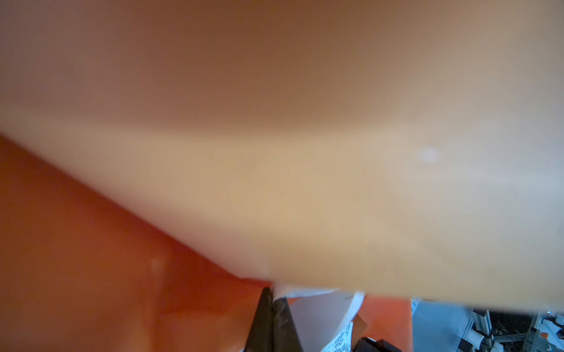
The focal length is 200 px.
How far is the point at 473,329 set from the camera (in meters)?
0.651

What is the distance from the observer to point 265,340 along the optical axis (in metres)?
0.064

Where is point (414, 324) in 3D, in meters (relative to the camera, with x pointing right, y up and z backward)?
(0.292, -0.268, -0.404)

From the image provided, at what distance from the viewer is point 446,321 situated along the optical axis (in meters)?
0.502

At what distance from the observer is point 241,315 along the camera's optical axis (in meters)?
0.111

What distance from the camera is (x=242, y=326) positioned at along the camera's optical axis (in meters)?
0.109

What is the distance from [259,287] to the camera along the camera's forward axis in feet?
0.389

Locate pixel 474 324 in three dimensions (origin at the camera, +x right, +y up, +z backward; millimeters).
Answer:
(664, -428, -646)

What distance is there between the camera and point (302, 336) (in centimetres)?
10.0

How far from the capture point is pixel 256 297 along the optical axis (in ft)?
0.381

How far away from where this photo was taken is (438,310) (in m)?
0.463
